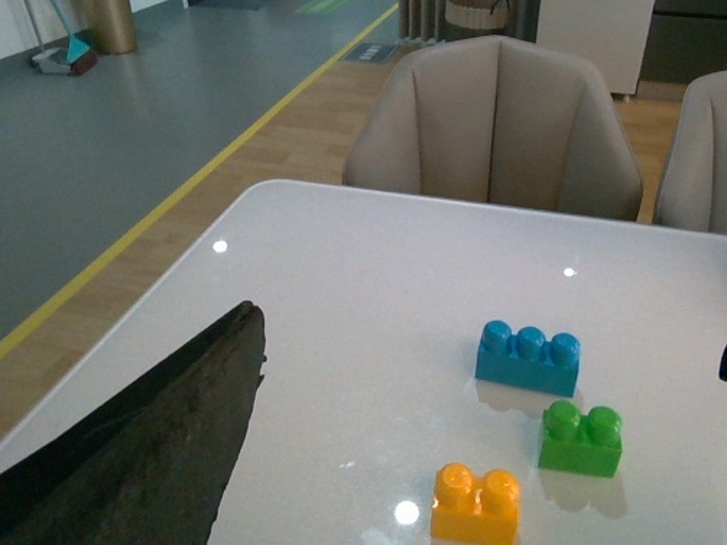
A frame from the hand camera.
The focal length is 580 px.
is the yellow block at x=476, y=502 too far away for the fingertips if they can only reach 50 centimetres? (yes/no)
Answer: no
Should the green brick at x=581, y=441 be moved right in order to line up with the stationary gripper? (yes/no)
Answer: no
